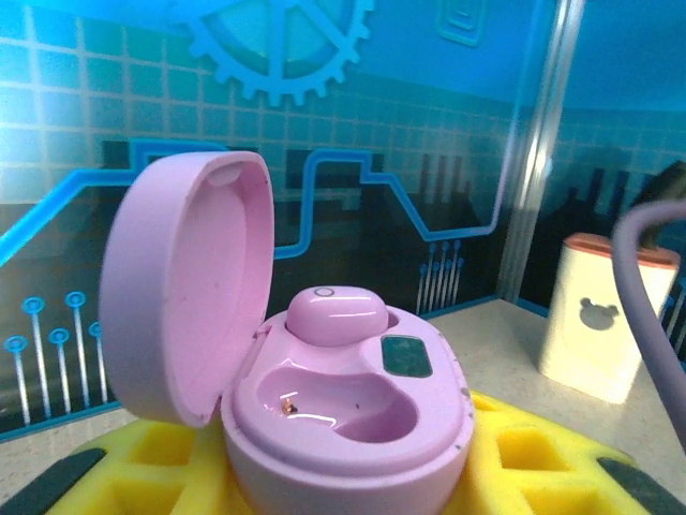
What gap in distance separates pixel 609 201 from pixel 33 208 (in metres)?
0.900

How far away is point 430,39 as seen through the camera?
0.645 meters

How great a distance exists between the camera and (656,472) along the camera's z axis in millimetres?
450

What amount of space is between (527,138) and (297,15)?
0.574 m

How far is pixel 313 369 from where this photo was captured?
2.78 inches

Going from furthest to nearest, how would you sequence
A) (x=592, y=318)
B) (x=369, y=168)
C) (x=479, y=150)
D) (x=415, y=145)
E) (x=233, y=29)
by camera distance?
(x=479, y=150) > (x=415, y=145) > (x=369, y=168) > (x=592, y=318) > (x=233, y=29)

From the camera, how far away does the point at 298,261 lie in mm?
614

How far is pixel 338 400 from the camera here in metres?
0.068

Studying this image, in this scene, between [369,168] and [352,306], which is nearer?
[352,306]

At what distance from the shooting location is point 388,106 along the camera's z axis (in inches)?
24.90

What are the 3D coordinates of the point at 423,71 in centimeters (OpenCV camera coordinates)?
(12.8, -29.2, 65.5)

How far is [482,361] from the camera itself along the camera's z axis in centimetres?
64.8

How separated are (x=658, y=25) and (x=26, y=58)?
0.911m

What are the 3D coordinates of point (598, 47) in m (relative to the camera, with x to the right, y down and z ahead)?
(0.481, -0.393, 0.776)

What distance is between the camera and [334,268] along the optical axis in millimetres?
660

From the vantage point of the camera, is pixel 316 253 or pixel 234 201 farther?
pixel 316 253

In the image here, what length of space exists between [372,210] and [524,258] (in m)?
0.447

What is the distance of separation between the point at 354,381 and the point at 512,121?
0.879 m

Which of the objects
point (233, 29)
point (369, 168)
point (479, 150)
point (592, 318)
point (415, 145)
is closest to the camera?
point (233, 29)

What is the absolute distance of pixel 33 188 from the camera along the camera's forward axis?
40.0 cm

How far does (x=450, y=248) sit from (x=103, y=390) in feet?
2.048

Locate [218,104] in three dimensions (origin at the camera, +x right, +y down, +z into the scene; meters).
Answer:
(-0.145, -0.177, 0.483)
